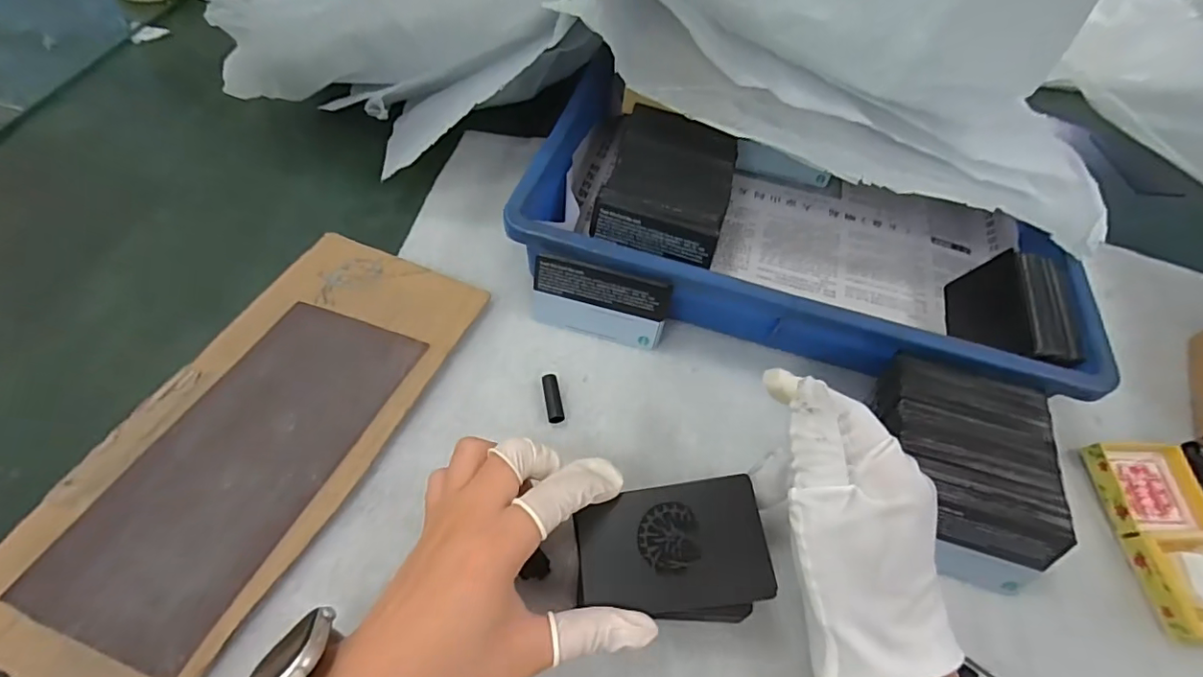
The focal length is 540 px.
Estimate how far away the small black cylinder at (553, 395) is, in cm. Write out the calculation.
Edges: (548, 373), (557, 423)
Real size ≈ 3.2 cm
Size in pixels = √((557 - 548)² + (423 - 373)²) = 51 px
Depth = focal length × real size / size in pixels = 540 × 3.2 / 51 = 33.9 cm
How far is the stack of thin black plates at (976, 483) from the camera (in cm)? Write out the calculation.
Edges: (906, 354), (1008, 594)
Real size ≈ 14.7 cm
Size in pixels = √((1008 - 906)² + (594 - 354)²) = 261 px
Depth = focal length × real size / size in pixels = 540 × 14.7 / 261 = 30.4 cm
